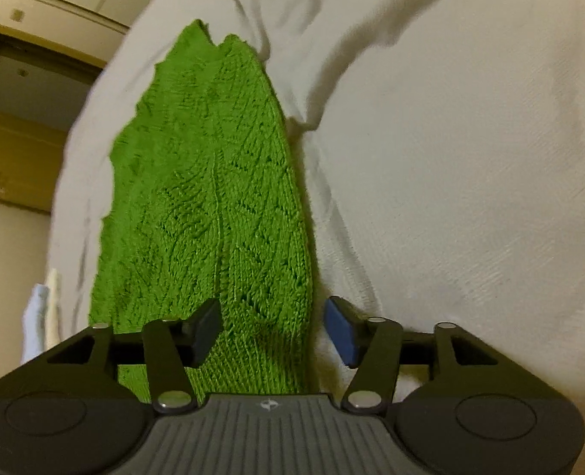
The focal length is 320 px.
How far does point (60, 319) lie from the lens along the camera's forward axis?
2.320ft

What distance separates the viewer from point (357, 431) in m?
0.049

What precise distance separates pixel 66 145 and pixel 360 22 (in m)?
2.687

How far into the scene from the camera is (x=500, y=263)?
8.7 cm

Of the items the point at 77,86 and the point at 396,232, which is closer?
the point at 396,232

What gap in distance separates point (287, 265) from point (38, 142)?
8.768 feet

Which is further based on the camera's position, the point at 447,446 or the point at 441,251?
the point at 441,251

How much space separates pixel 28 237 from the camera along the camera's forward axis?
1597 millimetres

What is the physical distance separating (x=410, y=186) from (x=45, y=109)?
158.24 inches

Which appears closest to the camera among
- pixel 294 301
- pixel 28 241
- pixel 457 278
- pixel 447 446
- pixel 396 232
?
pixel 447 446

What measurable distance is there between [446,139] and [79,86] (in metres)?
3.793

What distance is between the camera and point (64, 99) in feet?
8.626

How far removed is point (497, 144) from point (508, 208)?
0.025 meters

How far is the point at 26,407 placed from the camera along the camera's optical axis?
0.039 meters

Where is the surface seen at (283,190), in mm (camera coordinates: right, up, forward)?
(-5, 27, 181)

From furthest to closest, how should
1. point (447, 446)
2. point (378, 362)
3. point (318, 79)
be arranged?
point (318, 79)
point (378, 362)
point (447, 446)

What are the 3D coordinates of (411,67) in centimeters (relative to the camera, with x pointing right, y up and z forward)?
(6.1, 8.4, 13.6)

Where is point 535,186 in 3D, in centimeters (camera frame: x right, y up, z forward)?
(8.0, 1.6, 8.2)

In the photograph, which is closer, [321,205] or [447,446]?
[447,446]

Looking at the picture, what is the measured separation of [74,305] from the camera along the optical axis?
561 millimetres

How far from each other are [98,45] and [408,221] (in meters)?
2.381

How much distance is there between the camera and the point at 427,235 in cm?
11.0

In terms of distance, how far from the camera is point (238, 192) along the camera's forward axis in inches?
7.76
